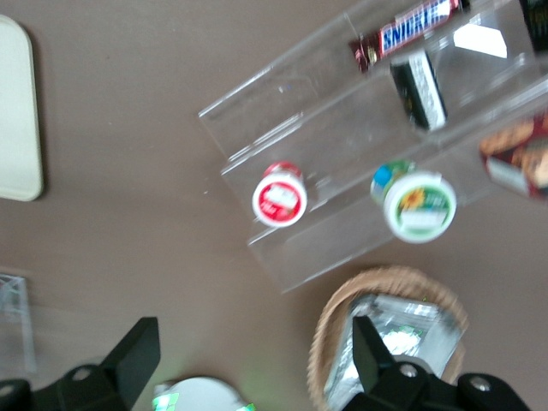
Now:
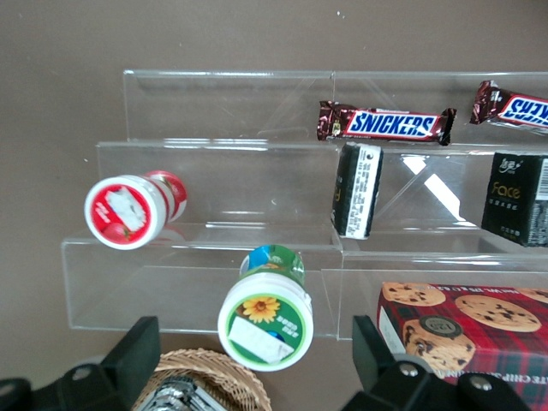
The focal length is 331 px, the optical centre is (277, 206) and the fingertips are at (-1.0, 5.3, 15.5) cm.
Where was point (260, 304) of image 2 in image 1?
[411, 197]
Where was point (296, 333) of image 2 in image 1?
[443, 202]
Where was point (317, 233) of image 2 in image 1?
[404, 141]
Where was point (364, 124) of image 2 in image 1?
[392, 39]
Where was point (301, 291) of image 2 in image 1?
[432, 174]
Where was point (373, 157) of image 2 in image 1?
[422, 61]
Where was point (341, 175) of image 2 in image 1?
[403, 89]
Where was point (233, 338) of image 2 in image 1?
[406, 226]
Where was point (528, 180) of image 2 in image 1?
out of view
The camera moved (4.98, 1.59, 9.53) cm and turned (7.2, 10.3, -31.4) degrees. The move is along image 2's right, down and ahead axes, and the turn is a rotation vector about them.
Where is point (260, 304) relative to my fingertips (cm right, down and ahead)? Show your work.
Match in image 1: (411, 197)
Lens distortion: small
With the camera's turn undone = (411, 197) rotated by (-7.2, -10.3, 31.4) degrees = (325, 289)
Parallax in x = 325 - 260 = 65 px
Pixels from centre = 325 - 277 = 48 px
Depth = (focal length * move right - pixels from centre * move ahead) / parallax = (331 * 4.98 - 48 * 9.53) / 65 = (1648.38 - 457.44) / 65 = 1190.94 / 65 = 18.3 cm
Right of the camera = (x - centre x) * depth / focal length = (260 - 277) * 18.3 / 331 = -0.9 cm
Down from the camera = (y - centre y) * depth / focal length = (304 - 206) * 18.3 / 331 = 5.4 cm
Offset = (right, down, depth) - fingertips = (-0.9, 5.4, 18.3) - (-1.0, 5.3, 15.5) = (0.1, 0.1, 2.8) cm
Between the fingers? no
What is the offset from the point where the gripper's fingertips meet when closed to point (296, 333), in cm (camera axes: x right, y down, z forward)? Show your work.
Match in image 1: (443, 202)
Lens distortion: small
With the camera's turn undone = (443, 202) rotated by (-7.2, -10.3, 31.4) degrees = (348, 309)
Parallax in x = 348 - 296 = 52 px
Pixels from centre = 348 - 277 = 71 px
Depth = (focal length * move right - pixels from centre * move ahead) / parallax = (331 * 4.98 - 71 * 9.53) / 52 = (1648.38 - 676.63) / 52 = 971.75 / 52 = 18.7 cm
Right of the camera = (x - centre x) * depth / focal length = (296 - 277) * 18.7 / 331 = 1.1 cm
Down from the camera = (y - centre y) * depth / focal length = (333 - 206) * 18.7 / 331 = 7.2 cm
Offset = (right, down, depth) - fingertips = (1.1, 7.2, 18.7) - (-1.0, 5.3, 15.5) = (2.1, 1.9, 3.2) cm
Between the fingers? no
